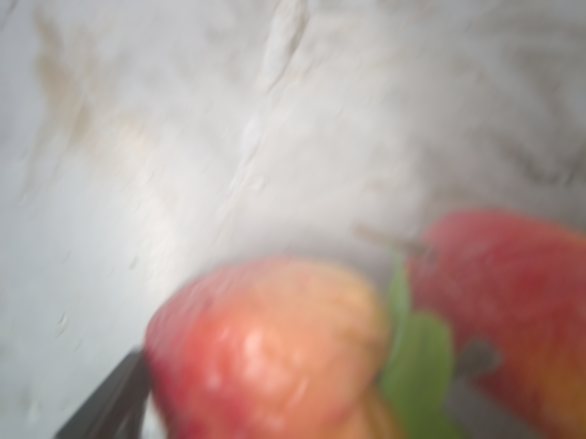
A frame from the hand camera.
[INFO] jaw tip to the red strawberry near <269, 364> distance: 33mm
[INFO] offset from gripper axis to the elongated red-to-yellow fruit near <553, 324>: right by 56mm, up by 37mm
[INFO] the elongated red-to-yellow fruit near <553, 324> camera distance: 61mm
